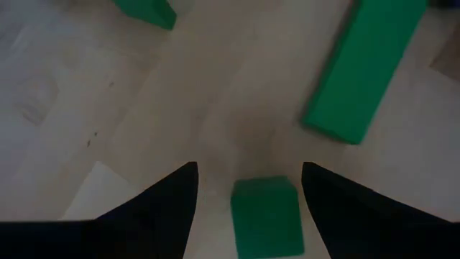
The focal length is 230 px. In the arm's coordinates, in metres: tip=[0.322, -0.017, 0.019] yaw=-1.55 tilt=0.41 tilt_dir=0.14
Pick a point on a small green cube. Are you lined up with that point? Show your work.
Small green cube: at (265, 215)
Going straight down, the gripper lands at: (251, 167)
Offset right in the picture ≈ 0.005 m
Offset up in the picture ≈ -0.017 m
Picture right, in the arm's axes = (cos(yaw), sin(yaw)) = (cos(-1.55), sin(-1.55)) = (0.021, -1.000)
Picture up, in the arm's axes = (-sin(yaw), cos(yaw)) = (1.000, 0.021)
Move = offset right × picture right + offset up × picture up = 0.005 × (0.021, -1.000) + (-0.017) × (1.000, 0.021) = (-0.017, -0.005) m
New position = tip + move = (0.322, -0.017) + (-0.017, -0.005) = (0.305, -0.022) m
Length of the move = √((-0.017)² + (-0.005)²) = 0.018 m
Lined up (within 0.02 m)? 0.018 < 0.02, so yes
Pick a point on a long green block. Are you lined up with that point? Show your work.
Long green block: at (363, 72)
Going straight down, the gripper lands at: (251, 167)
Offset right in the picture ≈ 0.054 m
Offset up in the picture ≈ 0.048 m
Picture right, in the arm's axes = (cos(yaw), sin(yaw)) = (cos(-1.55), sin(-1.55)) = (0.021, -1.000)
Picture up, in the arm's axes = (-sin(yaw), cos(yaw)) = (1.000, 0.021)
Move = offset right × picture right + offset up × picture up = 0.054 × (0.021, -1.000) + 0.048 × (1.000, 0.021) = (0.049, -0.053) m
New position = tip + move = (0.322, -0.017) + (0.049, -0.053) = (0.371, -0.070) m
Length of the move = √(0.049² + (-0.053)²) = 0.072 m
Lined up (within 0.02 m)? 0.072 ≥ 0.02, so no
